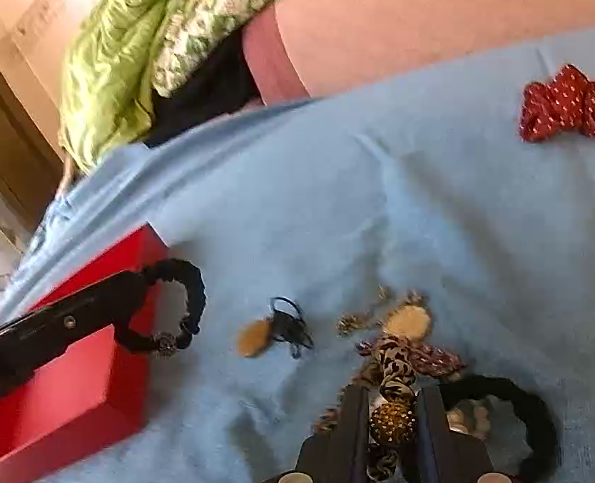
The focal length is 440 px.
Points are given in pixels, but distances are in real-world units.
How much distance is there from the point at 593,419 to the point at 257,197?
357mm

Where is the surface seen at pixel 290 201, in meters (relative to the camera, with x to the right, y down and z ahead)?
(-0.006, -0.035, 0.386)

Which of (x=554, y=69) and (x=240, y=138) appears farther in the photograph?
(x=240, y=138)

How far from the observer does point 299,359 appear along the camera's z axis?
0.234 m

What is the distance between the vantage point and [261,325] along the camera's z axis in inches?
10.71

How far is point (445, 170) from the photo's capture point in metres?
0.301

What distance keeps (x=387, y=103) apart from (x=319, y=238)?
0.726ft

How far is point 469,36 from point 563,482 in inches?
21.17

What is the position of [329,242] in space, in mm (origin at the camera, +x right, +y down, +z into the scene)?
(23, 1, 307)

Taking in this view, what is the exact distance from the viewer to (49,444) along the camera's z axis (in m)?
0.256

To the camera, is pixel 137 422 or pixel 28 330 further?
pixel 137 422

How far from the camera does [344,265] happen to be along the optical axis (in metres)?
0.277

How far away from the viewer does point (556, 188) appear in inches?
8.98

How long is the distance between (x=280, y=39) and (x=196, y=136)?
19.6 cm

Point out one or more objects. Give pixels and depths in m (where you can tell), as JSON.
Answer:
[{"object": "small pendant", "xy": [259, 339], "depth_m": 0.265}, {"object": "red box", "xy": [66, 385], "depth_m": 0.350}, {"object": "leopard-print bracelet", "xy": [394, 421]}, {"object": "black bracelet", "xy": [184, 300]}]

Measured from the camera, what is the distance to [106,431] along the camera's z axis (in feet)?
0.838

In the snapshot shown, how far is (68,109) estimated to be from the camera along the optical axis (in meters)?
0.842

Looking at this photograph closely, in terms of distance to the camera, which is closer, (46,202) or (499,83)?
(499,83)
